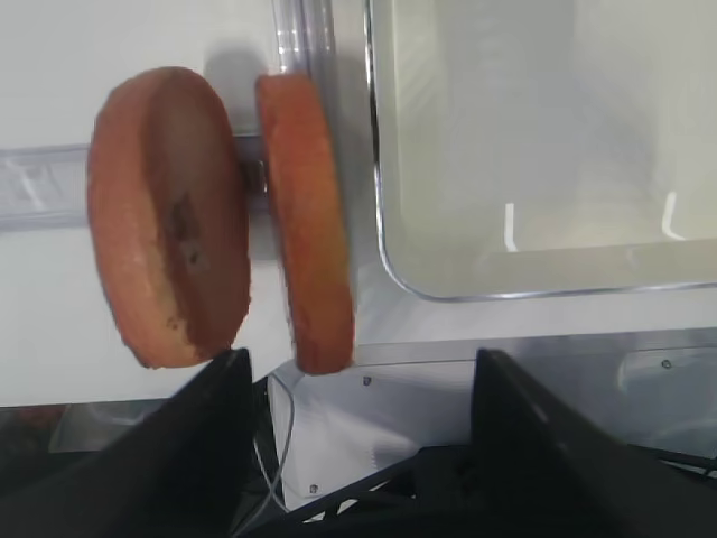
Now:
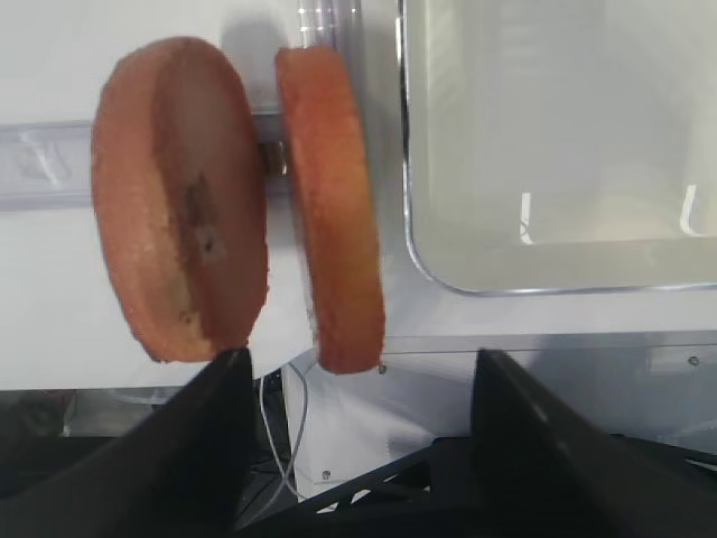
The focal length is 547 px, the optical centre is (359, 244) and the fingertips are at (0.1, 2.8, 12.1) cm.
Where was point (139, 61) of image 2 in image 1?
[130, 91]
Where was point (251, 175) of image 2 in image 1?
[233, 192]
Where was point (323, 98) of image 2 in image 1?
[297, 120]
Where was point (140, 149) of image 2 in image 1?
[131, 171]
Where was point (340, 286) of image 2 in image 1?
[313, 291]
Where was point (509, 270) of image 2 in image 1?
[487, 277]
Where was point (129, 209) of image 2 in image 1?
[121, 224]
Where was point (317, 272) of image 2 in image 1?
[292, 280]
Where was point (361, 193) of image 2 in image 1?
[331, 206]
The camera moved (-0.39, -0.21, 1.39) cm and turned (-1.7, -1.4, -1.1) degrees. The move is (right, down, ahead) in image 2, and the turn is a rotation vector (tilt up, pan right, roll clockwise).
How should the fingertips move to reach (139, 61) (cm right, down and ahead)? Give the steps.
Match in image 1: (130, 91)
Lens distortion: small
Corrected for the turn = (130, 91) rotated by (1.7, 1.4, 1.1) degrees = (147, 71)
Disparity in y = 71 - 61 = 10 px
Pixels from centre = 71 - 244 = -173 px
Depth = (focal length × move down - pixels from centre × move ahead) / disparity = (547 × (-0.21) - (-173) × 1.39) / 10 = (-114.87 - (-240.47)) / 10 = 125.6 / 10 = 12.6 cm
Right of the camera = (x - centre x) × depth / focal length = (139 - 359) × 12.6 / 547 = -5.1 cm
Down from the camera = (y - centre y) × depth / focal length = (61 - 244) × 12.6 / 547 = -4.2 cm
Offset = (right, down, depth) - fingertips = (-5.1, -4.2, 12.6) - (0.1, 2.8, 12.1) = (-5.2, -7.0, 0.5) cm
Between the fingers? no
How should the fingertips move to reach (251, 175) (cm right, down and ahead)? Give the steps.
Match in image 1: (233, 192)
Lens distortion: small
Corrected for the turn = (233, 192) rotated by (1.7, 1.4, 1.1) degrees = (248, 174)
Disparity in x = 248 - 251 = -3 px, too small to triangulate
Depth by eye ≈ 18.8 cm
Right of the camera = (x - centre x) × depth / focal length = (251 - 359) × 18.8 / 547 = -3.7 cm
Down from the camera = (y - centre y) × depth / focal length = (175 - 244) × 18.8 / 547 = -2.4 cm
Offset = (right, down, depth) - fingertips = (-3.7, -2.4, 18.8) - (0.1, 2.8, 12.1) = (-3.8, -5.2, 6.7) cm
Between the fingers? no
